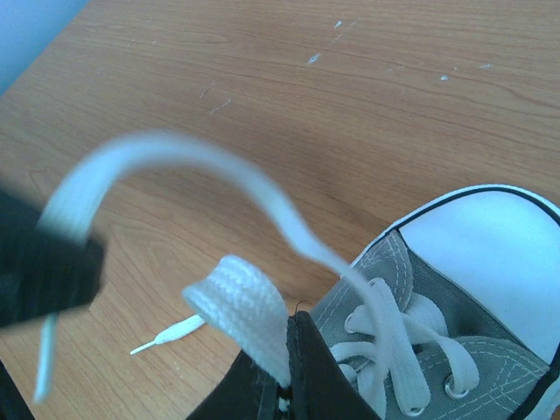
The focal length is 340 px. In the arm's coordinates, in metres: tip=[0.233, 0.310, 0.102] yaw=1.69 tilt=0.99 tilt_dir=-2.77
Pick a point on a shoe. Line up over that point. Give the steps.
Shoe: at (469, 264)
Where the gripper would land: (284, 330)
Offset right in the picture ≈ 0.056 m
Offset up in the picture ≈ 0.029 m
Picture right, in the arm's axes = (cos(yaw), sin(yaw)) = (cos(1.69), sin(1.69)) = (-0.119, 0.993)
Picture up, in the arm's axes = (-sin(yaw), cos(yaw)) = (-0.993, -0.119)
Move = offset right × picture right + offset up × picture up = 0.056 × (-0.119, 0.993) + 0.029 × (-0.993, -0.119) = (-0.035, 0.052) m
Target = tip + move = (0.233, 0.310) + (-0.035, 0.052) = (0.198, 0.362) m
Length of the move = √((-0.035)² + 0.052²) = 0.063 m
Lined up to begin with (within 0.02 m)? 0.063 ≥ 0.02, so no
